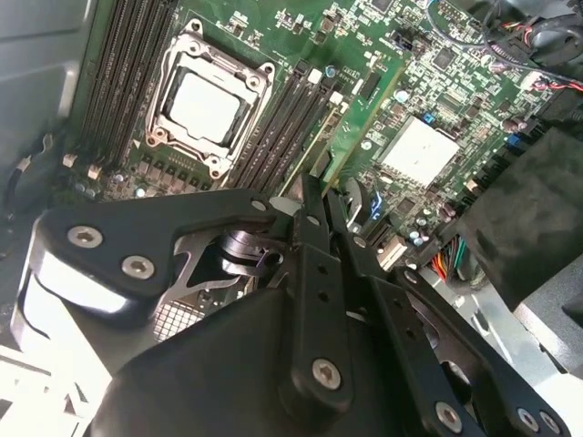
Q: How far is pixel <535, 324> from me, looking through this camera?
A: 20.4 cm
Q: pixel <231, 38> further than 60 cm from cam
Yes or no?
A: No
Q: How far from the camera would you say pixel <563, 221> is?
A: 20.7 cm
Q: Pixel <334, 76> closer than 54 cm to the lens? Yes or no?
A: Yes
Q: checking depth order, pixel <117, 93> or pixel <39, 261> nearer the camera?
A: Pixel <39, 261>
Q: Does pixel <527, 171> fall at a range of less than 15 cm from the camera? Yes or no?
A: No
